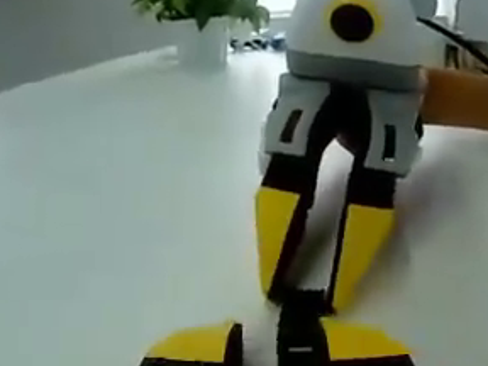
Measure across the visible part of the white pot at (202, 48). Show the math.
Physical span ~ 13.4 cm
Opposite edges: (176, 46), (227, 42)
Apparent span = sqrt((227 - 176)**2 + (46 - 42)**2) = 51 px
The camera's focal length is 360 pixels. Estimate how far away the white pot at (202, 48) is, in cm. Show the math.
Depth = focal length * physical span / apparent span = 360 * 13.4 / 51 = 94.6 cm
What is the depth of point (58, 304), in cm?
14.5
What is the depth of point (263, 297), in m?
0.156
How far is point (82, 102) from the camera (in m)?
0.574
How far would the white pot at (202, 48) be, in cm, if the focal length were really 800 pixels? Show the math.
Depth = focal length * physical span / apparent span = 800 * 13.4 / 51 = 210.2 cm
